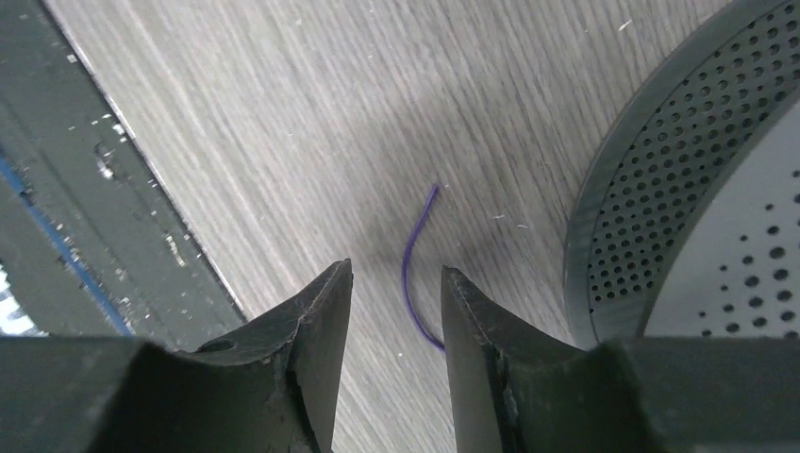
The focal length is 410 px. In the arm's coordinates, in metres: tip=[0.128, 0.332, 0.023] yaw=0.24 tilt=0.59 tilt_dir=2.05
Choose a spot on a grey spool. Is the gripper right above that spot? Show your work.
Grey spool: at (725, 79)
Where the gripper would land: (399, 262)
Gap right in the picture ≈ 0.099 m
Gap up in the picture ≈ 0.067 m
Picture right, in the arm's axes = (cos(yaw), sin(yaw)) = (cos(0.24), sin(0.24)) = (0.971, 0.238)
Picture up, in the arm's axes = (-sin(yaw), cos(yaw)) = (-0.238, 0.971)
Move = gap right × picture right + gap up × picture up = 0.099 × (0.971, 0.238) + 0.067 × (-0.238, 0.971) = (0.080, 0.089) m
Target = tip + move = (0.128, 0.332) + (0.080, 0.089) = (0.208, 0.421) m
Distance to move = √(0.080² + 0.089²) = 0.120 m
Lined up (within 0.02 m)? 0.120 ≥ 0.02, so no
